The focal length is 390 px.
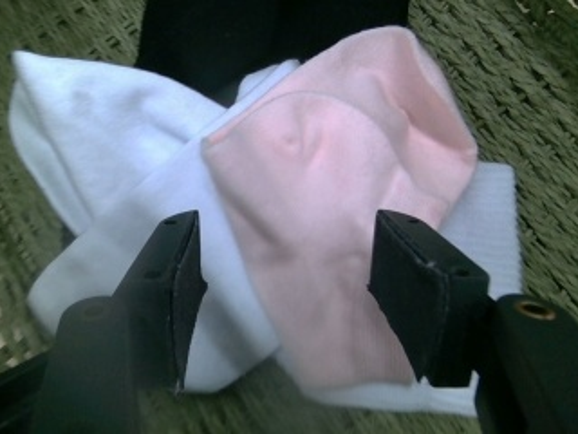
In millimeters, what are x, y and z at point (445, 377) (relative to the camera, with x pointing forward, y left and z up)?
(75, -29, -29)

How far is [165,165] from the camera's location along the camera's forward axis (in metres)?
0.15

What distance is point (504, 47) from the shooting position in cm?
18.0

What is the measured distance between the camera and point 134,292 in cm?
6.8

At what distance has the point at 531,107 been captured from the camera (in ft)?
0.58

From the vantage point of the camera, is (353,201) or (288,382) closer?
(353,201)

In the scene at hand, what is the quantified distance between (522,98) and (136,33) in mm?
177

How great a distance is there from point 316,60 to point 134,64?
89mm

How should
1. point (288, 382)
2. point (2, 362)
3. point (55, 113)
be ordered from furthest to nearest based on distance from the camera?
point (288, 382) > point (55, 113) > point (2, 362)

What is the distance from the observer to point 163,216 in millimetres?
147

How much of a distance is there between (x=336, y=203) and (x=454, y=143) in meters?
0.06

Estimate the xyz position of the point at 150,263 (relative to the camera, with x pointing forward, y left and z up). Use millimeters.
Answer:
(76, 28, -9)

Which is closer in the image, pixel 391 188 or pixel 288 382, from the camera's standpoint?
pixel 391 188

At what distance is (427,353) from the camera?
0.08 m

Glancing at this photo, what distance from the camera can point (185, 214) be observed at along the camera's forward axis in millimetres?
102

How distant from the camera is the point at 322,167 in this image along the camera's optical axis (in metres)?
0.14

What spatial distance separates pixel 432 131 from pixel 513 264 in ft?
0.19

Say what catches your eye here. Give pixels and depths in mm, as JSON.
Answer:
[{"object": "white sock", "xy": [94, 170], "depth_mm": 147}, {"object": "black sock", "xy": [268, 28], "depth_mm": 164}, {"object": "pink sock", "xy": [340, 208], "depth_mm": 124}]
